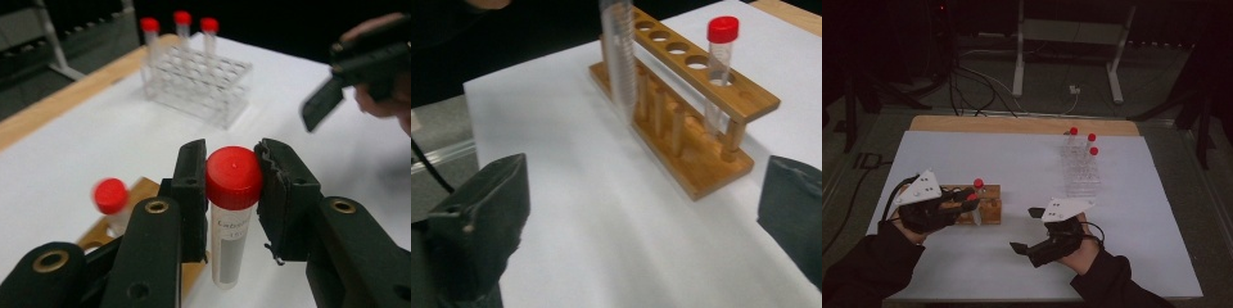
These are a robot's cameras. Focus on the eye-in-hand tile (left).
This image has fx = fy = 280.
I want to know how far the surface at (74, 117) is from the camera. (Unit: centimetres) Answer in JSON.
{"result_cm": 44.2}
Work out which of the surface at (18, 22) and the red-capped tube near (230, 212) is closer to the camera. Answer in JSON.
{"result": "red-capped tube near (230, 212)"}
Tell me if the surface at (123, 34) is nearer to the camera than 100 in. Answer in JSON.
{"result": true}
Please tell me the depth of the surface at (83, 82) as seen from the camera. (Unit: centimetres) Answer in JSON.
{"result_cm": 55.3}
